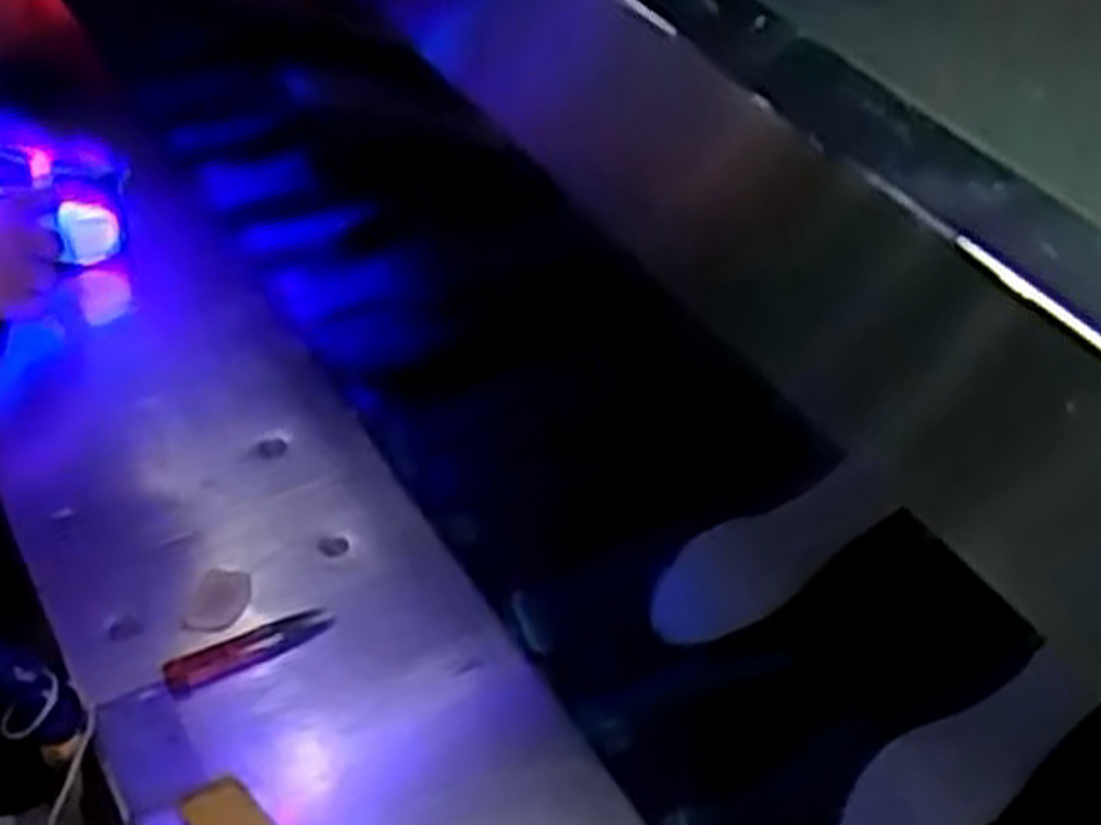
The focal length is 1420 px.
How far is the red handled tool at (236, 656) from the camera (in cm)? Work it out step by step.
Edges: (163, 682), (331, 616)
True size across the view ≈ 10.5 cm
Apparent size = √((331 − 163)² + (682 − 616)²) = 180 px
Distance from the camera = focal length × true size / apparent size = 1420 × 10.5 / 180 = 82.8 cm
